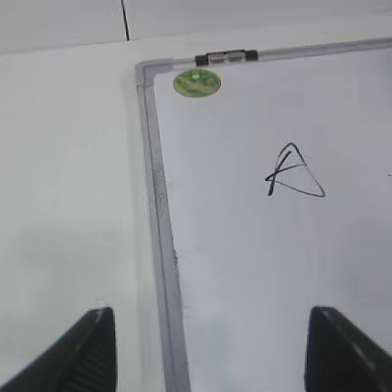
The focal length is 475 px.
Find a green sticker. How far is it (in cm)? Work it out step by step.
Location: (197, 83)
Opposite edges: (173, 82), (220, 82)
Size in the image = 220 - 173 = 47 px
Physical size ~ 4.4 cm
Depth = focal length * physical size / size in the image = 475 * 4.4 / 47 = 44.5 cm
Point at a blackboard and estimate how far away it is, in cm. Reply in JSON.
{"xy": [159, 193], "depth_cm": 36.9}
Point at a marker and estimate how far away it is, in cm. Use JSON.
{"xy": [226, 59], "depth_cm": 46.0}
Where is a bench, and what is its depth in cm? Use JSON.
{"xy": [7, 173], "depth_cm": 38.9}
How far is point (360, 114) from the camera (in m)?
0.410
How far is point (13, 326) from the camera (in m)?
0.312
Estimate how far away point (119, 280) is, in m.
0.329
